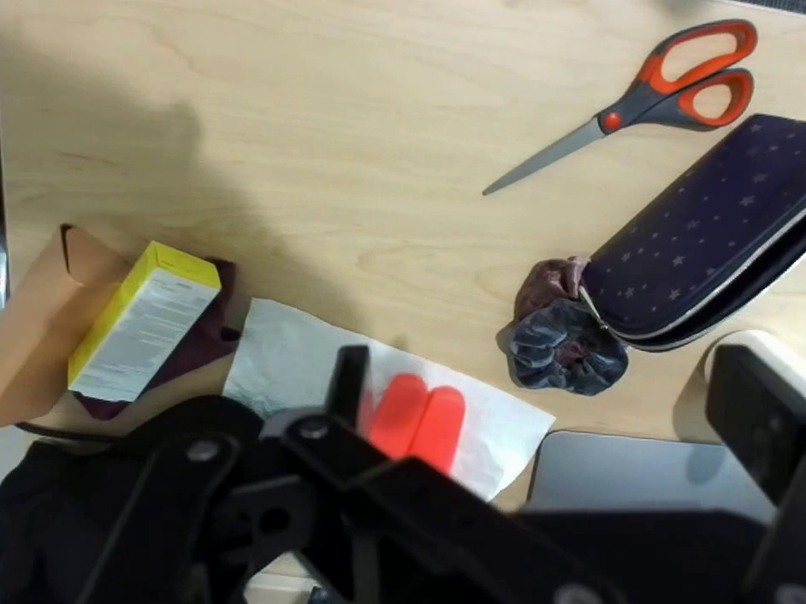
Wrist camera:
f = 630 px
Prompt: If the wrist turned the camera toward the yellow box at [169, 289], would it be turning left or right?
Response: left

Prompt: Is the left half of the image free of the scissors?
Response: yes

